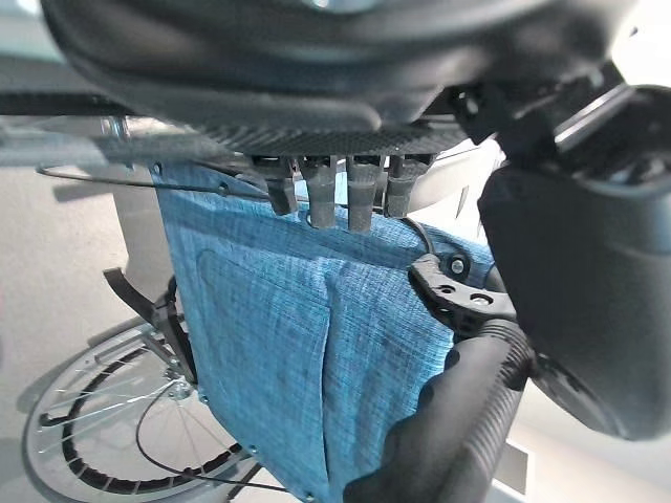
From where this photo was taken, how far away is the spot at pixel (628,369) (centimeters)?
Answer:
6.3 cm
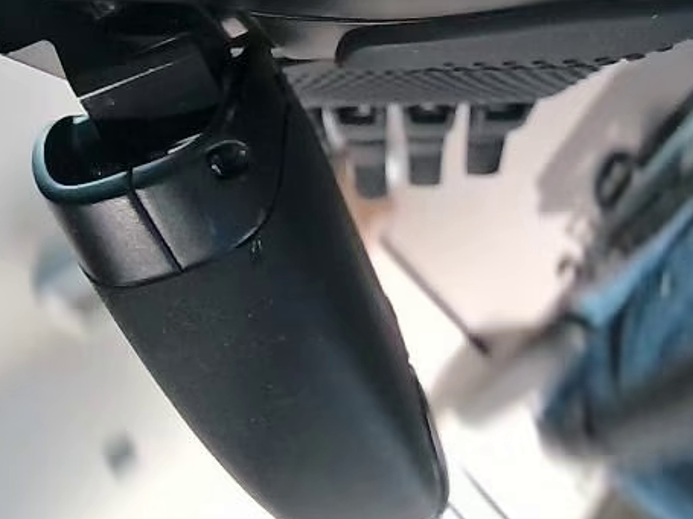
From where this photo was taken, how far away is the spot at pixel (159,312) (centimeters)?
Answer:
7.1 cm
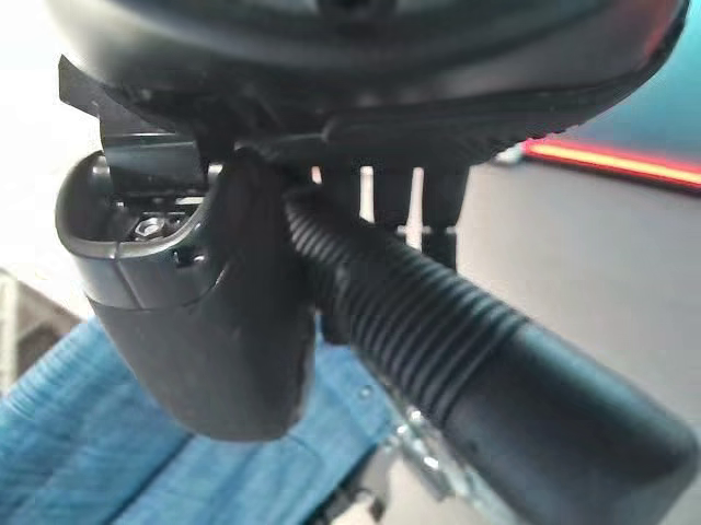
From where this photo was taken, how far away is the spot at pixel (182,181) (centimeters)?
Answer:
6.4 cm
